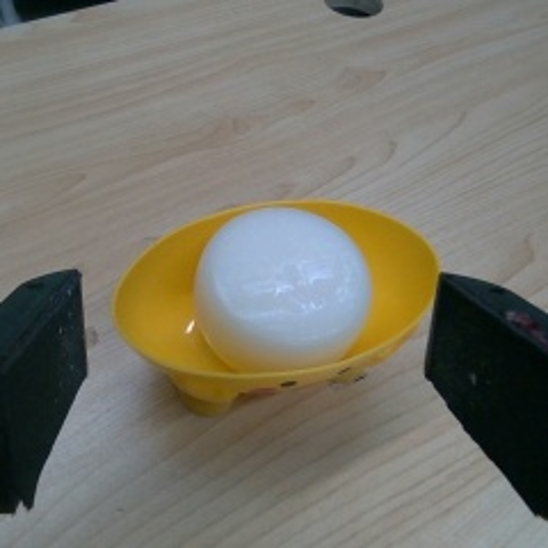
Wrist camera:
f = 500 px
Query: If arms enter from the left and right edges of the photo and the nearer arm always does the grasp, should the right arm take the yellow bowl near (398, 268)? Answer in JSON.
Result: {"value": "yes"}
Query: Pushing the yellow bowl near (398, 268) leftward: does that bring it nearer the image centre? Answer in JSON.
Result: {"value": "yes"}
